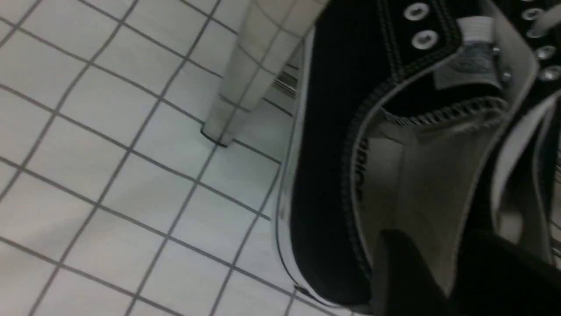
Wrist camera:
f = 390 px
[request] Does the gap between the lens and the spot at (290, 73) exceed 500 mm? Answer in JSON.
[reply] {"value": false}
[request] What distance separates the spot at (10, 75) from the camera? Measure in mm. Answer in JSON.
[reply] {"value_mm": 251}
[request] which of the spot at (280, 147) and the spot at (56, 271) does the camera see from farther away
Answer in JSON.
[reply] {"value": "spot at (280, 147)"}
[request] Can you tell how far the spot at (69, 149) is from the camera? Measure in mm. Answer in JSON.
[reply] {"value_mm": 256}
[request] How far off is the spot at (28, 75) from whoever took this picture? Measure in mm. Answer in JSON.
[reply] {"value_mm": 254}
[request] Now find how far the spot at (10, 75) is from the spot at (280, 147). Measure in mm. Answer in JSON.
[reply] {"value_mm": 184}
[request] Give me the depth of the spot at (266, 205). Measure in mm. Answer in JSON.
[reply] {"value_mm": 295}
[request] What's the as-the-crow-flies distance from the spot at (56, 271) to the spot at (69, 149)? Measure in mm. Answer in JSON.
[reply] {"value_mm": 76}
